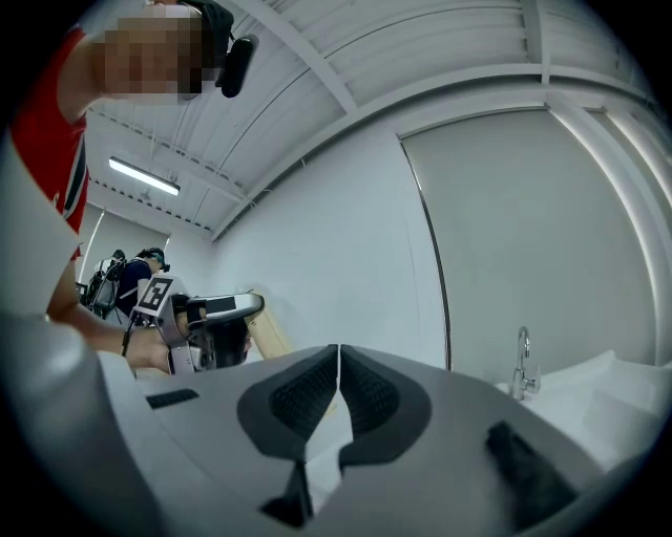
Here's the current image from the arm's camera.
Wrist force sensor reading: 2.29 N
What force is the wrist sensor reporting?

The wrist sensor is reporting 2.29 N.

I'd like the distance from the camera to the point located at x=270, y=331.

It's 7.4 inches away.

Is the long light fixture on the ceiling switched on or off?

The ceiling light is switched on.

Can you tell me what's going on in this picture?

A person in a red top leans in from the left with a hand-held device at their wrist, in a white room with a sink and another person in the background.

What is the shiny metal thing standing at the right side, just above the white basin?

A faucet.

